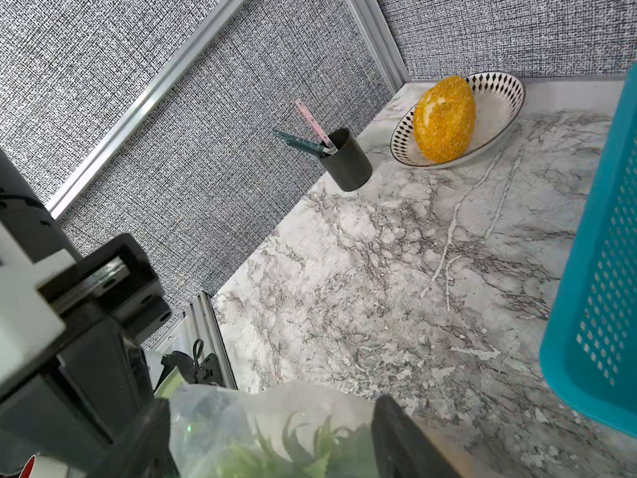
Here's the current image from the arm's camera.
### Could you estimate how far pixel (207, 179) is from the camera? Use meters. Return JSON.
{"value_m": 0.72}

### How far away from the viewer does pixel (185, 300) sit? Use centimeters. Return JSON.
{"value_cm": 80}

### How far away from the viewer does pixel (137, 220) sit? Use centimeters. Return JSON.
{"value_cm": 67}

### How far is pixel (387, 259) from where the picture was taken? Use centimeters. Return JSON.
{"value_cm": 53}

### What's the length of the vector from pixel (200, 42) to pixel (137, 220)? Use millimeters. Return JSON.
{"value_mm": 386}

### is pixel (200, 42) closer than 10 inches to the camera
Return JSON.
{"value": false}

